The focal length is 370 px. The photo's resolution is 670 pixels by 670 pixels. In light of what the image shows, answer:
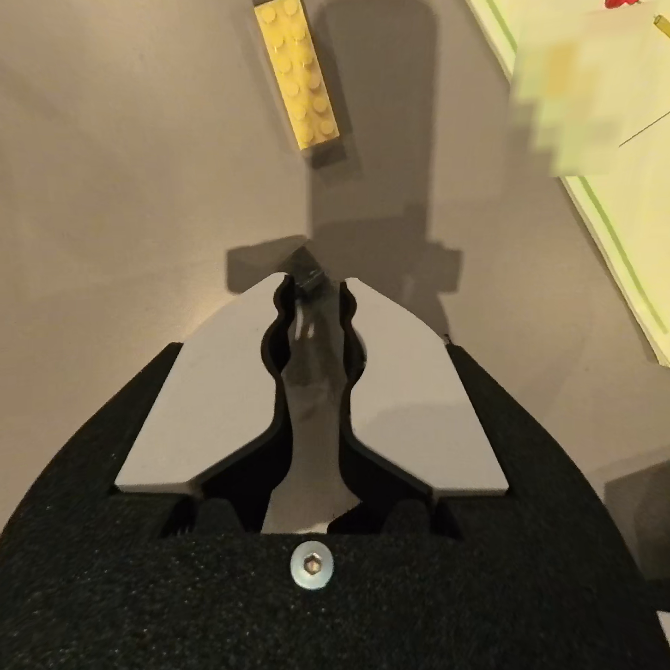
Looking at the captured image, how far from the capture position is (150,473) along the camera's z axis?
2.55 inches

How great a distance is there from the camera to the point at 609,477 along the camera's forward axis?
19.3 cm

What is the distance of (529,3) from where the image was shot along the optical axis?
136 mm

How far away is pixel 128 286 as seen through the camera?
15.1 centimetres

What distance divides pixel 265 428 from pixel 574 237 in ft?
0.52

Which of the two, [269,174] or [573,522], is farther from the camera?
[269,174]

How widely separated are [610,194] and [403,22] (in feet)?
0.36

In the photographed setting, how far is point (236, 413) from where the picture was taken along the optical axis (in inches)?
2.98

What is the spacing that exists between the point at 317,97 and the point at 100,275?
0.11 m

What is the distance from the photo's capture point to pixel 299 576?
52mm

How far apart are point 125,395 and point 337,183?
0.370 feet

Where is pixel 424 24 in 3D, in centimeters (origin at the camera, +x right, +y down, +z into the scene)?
(3.4, -12.0, 13.7)

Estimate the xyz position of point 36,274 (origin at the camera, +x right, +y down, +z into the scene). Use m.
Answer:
(-0.124, -0.026, 0.146)

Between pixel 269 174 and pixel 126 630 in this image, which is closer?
pixel 126 630

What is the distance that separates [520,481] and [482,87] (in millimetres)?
148

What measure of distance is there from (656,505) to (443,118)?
0.695 ft

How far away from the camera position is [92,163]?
13.8cm

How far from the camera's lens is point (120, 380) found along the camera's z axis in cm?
16.1

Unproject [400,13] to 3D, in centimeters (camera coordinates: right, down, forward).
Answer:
(2.5, -12.3, 13.5)

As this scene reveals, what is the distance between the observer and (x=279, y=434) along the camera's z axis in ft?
0.24
